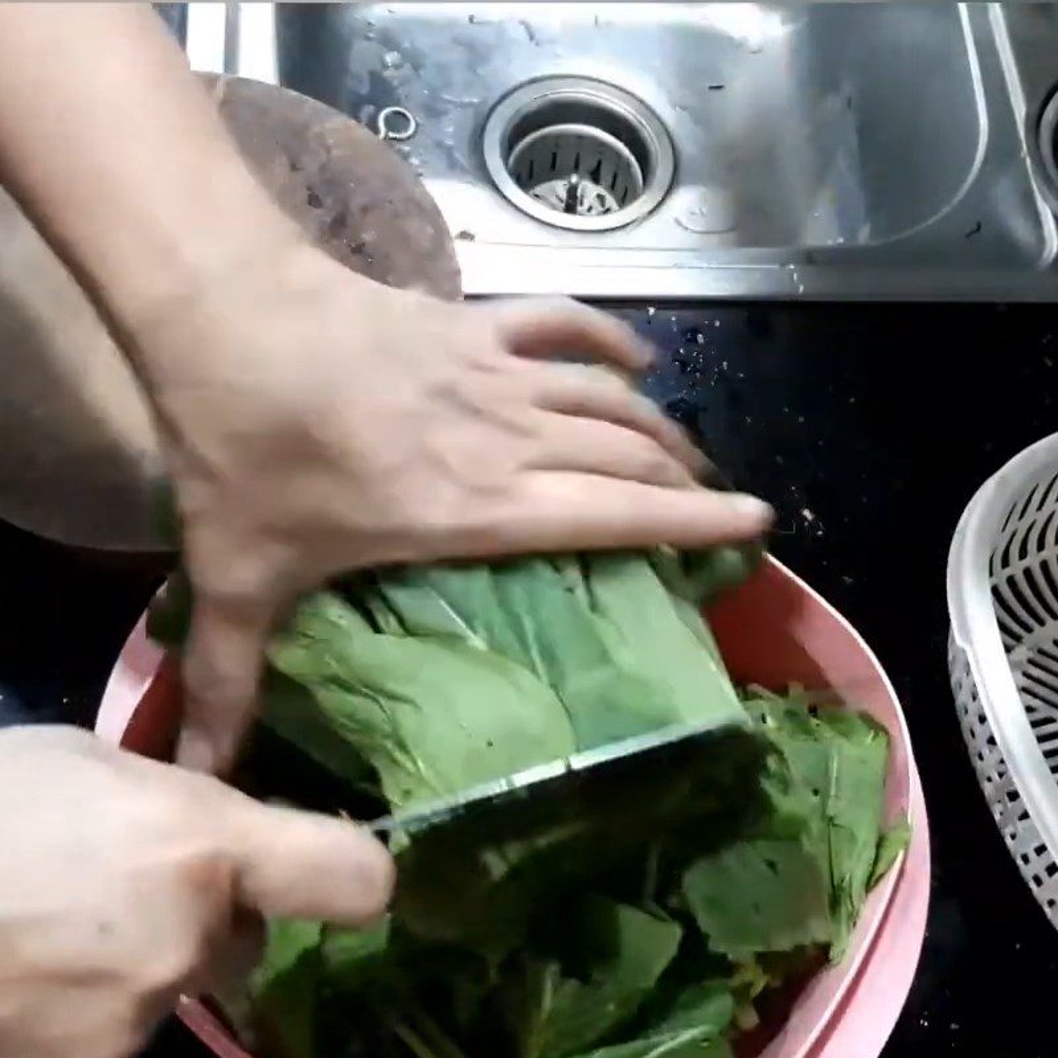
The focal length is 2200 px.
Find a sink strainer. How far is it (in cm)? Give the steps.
Location: (578, 154)
Opposite edges: (486, 131), (672, 176)
Size in the image = sqrt((672 - 486)^2 + (176 - 131)^2) = 191 px
Actual size ≈ 11.3 cm
Depth = focal length * actual size / size in the image = 2200 * 11.3 / 191 = 130.2 cm
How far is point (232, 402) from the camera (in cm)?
80.8
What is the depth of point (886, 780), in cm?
93.6
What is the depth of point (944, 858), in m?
1.05
